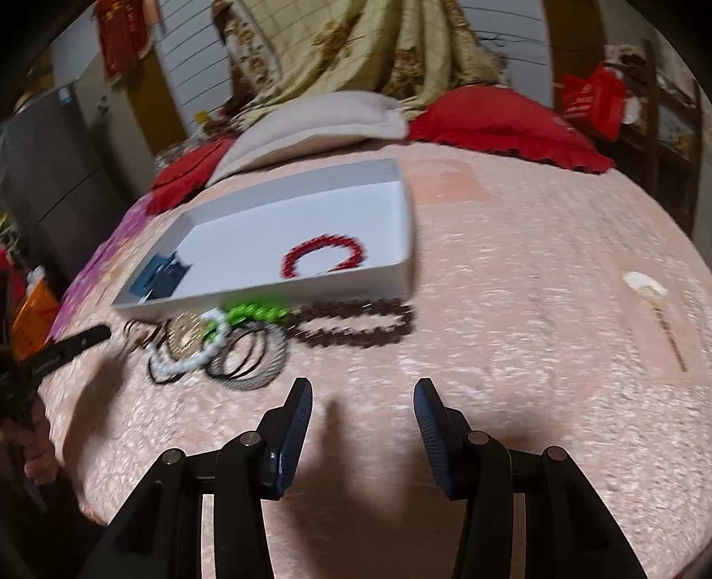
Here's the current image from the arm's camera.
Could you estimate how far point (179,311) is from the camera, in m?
0.208 meters.
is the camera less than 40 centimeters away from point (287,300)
Yes.
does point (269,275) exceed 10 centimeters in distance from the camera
Yes.
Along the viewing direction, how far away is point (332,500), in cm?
11.0 centimeters.
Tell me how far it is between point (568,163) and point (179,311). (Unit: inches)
21.4 inches.
